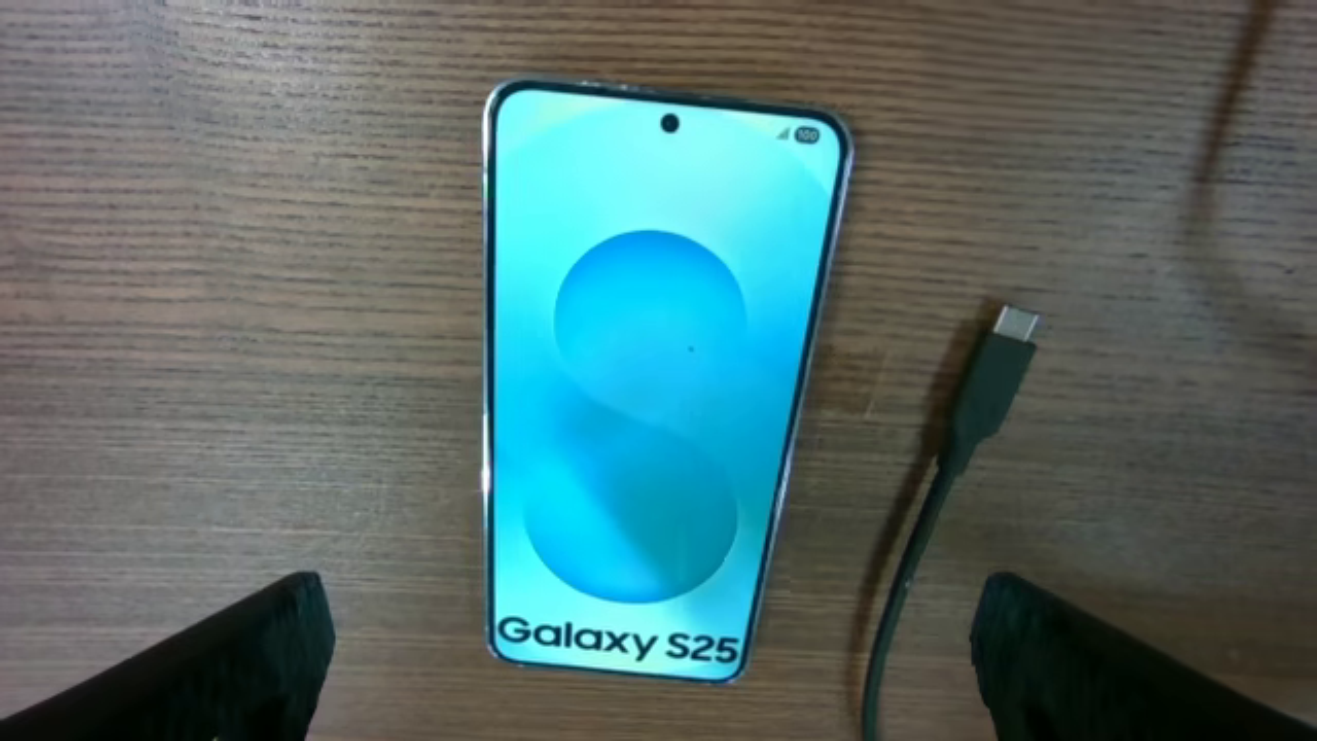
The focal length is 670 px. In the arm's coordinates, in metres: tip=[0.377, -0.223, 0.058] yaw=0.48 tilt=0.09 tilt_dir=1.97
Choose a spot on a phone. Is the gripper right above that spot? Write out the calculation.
Phone: pixel (659, 371)
Spot straight below the gripper: (654, 429)
Offset right in the image: about 0.002 m
Offset up in the image: about 0.014 m
Image right, in the arm's axes = (cos(yaw), sin(yaw)) = (cos(0.48), sin(0.48)) = (0.887, 0.462)
Image up, in the arm's axes = (-sin(yaw), cos(yaw)) = (-0.462, 0.887)
Move = offset right * image right + offset up * image up = 0.002 * (0.887, 0.462) + 0.014 * (-0.462, 0.887) = (-0.005, 0.013) m
New position = tip + move = (0.377, -0.223) + (-0.005, 0.013) = (0.372, -0.210) m
Distance to move = sqrt((-0.005)^2 + 0.013^2) = 0.014 m
Lined up (within 0.02 m)? 0.014 < 0.02, so yes
